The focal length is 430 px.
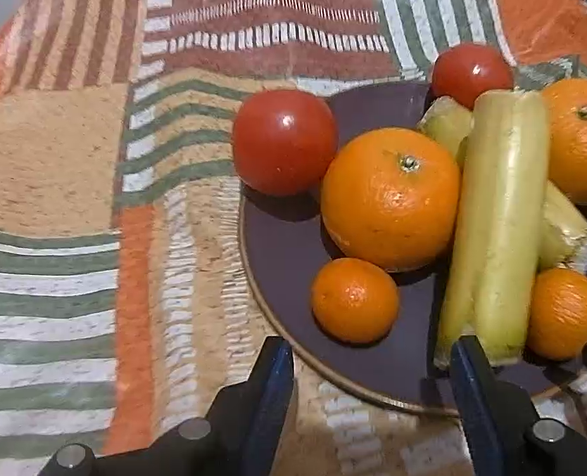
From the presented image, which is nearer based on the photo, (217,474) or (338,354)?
(217,474)

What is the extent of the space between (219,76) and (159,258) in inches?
5.38

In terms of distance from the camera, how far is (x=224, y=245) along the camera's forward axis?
0.197 metres

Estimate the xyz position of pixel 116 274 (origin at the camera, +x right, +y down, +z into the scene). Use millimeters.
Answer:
(-91, 18, 207)

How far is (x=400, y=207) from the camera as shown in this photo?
161 mm

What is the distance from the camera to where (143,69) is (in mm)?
283

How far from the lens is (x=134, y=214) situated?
226mm

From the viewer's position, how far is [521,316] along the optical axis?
13.5cm

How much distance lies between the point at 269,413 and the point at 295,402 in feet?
0.220

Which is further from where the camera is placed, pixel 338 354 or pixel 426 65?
pixel 426 65

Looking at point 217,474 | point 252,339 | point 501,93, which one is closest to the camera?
point 217,474

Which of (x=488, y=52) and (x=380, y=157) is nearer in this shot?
(x=380, y=157)

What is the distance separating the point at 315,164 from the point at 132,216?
0.110m

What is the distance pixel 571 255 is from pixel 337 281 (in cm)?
10.0

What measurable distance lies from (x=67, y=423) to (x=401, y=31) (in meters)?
0.347

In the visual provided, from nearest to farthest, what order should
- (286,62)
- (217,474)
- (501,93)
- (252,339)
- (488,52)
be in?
(217,474) < (501,93) < (252,339) < (488,52) < (286,62)

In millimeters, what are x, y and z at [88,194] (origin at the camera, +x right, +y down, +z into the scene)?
(-121, -25, 233)

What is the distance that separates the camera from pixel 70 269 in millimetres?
207

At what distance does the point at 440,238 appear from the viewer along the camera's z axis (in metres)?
0.164

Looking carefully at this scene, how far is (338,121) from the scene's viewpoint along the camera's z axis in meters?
0.228

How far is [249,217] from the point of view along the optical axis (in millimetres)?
195

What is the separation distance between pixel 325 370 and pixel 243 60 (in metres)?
0.224

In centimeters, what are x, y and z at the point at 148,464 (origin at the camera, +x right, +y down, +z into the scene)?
(-2.9, 4.1, 7.0)
